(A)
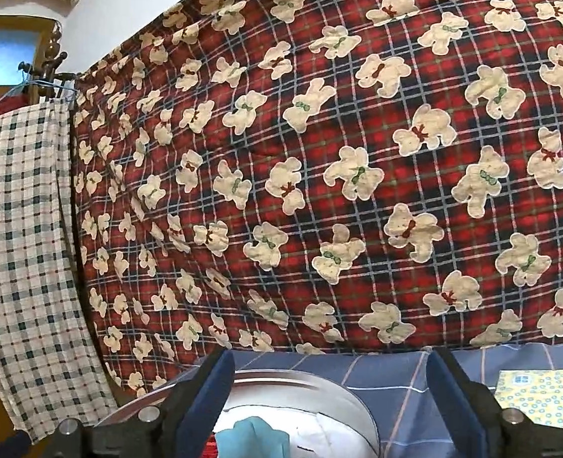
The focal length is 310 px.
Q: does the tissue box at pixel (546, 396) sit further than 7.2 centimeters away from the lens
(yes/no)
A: Yes.
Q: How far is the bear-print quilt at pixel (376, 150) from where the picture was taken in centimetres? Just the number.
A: 36
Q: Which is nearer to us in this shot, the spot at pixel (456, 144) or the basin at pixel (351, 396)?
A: basin at pixel (351, 396)
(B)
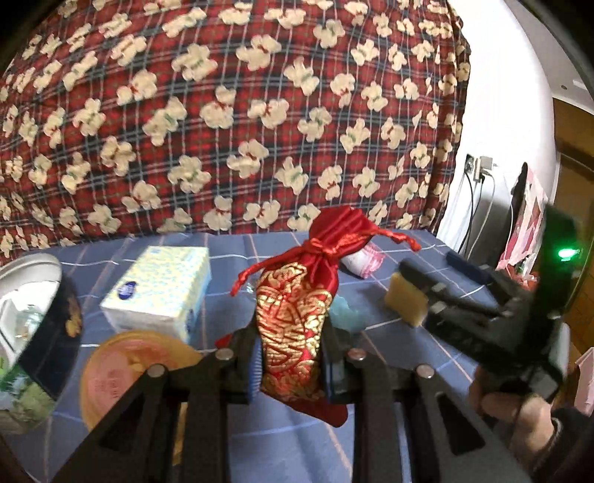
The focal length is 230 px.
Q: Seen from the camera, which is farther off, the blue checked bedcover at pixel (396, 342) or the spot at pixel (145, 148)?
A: spot at pixel (145, 148)
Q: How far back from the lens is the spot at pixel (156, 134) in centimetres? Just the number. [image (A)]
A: 56
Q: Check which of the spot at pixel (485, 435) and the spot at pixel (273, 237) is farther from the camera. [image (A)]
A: spot at pixel (273, 237)
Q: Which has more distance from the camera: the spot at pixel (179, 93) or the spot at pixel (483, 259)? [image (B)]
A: spot at pixel (483, 259)
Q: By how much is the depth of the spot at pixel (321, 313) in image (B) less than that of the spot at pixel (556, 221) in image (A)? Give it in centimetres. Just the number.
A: 17
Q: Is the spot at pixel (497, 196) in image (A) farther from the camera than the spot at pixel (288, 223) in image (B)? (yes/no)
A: No.
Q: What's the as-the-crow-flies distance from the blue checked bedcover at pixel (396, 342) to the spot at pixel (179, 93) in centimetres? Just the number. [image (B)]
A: 49
